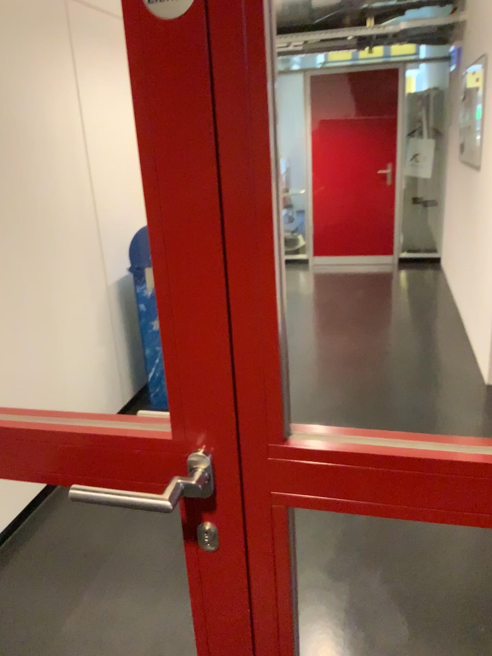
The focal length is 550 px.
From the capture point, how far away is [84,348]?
9.02 ft

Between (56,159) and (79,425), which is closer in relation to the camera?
(79,425)

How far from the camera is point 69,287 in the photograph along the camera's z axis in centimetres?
260

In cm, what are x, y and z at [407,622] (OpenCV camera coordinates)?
(51, 93, 173)

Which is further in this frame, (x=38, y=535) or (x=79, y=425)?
(x=38, y=535)

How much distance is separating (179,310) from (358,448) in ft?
0.92

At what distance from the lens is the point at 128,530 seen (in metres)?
2.22

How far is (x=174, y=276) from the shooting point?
25.5 inches

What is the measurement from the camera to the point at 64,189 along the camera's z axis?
2.54 metres

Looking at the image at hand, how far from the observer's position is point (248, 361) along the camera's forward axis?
2.17 feet

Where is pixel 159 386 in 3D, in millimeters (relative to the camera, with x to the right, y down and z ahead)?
(-521, 360, 3250)

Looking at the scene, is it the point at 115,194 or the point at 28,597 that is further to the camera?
the point at 115,194

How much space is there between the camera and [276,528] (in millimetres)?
729

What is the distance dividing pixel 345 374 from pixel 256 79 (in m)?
1.13

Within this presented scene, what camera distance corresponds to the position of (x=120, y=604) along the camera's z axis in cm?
187

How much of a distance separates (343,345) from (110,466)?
0.93 meters

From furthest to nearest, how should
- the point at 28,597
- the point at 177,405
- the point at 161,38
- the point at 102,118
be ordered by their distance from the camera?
the point at 102,118 > the point at 28,597 > the point at 177,405 > the point at 161,38

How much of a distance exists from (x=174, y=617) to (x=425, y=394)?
1.09 metres

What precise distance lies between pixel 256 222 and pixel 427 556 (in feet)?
5.98

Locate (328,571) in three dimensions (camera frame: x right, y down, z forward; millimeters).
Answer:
(286, 866, 1942)

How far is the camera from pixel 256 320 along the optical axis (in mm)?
640

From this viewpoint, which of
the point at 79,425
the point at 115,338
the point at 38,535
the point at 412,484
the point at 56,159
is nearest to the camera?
the point at 412,484

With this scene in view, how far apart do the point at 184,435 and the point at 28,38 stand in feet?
7.16
